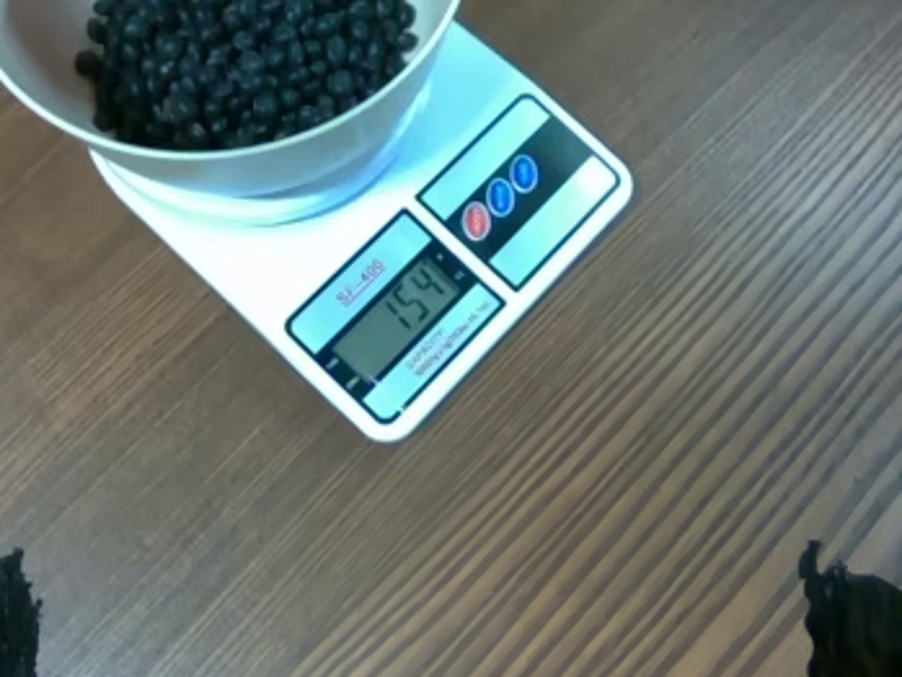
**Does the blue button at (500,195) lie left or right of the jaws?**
The answer is right.

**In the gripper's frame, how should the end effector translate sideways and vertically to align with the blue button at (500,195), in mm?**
Shift 23 millimetres right and 33 millimetres down.

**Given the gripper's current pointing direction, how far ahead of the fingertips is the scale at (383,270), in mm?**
Around 228 millimetres to go.

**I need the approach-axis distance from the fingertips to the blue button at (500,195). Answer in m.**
Approximately 0.252 metres.

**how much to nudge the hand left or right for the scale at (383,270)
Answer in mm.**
My estimate is 22 millimetres left.

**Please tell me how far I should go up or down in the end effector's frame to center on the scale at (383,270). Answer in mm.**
It's 55 millimetres down in the gripper's frame.

